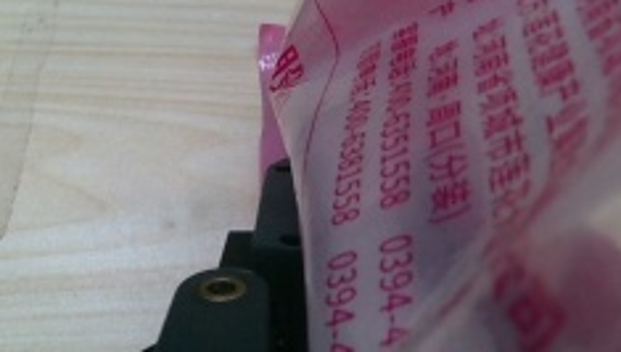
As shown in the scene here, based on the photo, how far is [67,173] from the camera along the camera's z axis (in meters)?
0.153

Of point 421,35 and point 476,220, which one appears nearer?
point 476,220

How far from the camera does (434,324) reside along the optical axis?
0.063 metres

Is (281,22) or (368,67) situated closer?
(368,67)

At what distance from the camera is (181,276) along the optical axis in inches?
5.48

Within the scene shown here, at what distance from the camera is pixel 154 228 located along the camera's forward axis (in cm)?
14.6

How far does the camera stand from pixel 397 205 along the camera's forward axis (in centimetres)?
7.7

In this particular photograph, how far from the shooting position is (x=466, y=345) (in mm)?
59

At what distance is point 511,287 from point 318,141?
45mm

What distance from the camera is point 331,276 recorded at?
0.078 metres

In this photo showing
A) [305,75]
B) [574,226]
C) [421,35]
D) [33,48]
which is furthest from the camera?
[33,48]

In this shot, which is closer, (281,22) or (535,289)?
(535,289)

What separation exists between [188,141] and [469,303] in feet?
0.377

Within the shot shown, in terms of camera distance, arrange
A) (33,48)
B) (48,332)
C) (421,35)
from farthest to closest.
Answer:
(33,48), (48,332), (421,35)

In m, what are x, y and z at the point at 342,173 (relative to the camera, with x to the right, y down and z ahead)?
(0.005, 0.000, 0.086)

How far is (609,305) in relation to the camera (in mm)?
53

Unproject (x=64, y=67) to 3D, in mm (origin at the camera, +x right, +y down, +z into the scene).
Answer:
(-72, -32, 173)

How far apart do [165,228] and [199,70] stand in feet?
0.177

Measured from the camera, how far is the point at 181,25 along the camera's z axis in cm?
18.5

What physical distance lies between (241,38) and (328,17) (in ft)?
0.275

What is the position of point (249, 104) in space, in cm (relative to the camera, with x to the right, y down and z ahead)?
(-1.8, -2.1, 17.0)

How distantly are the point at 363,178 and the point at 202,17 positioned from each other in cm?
12.4

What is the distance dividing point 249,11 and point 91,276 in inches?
3.90
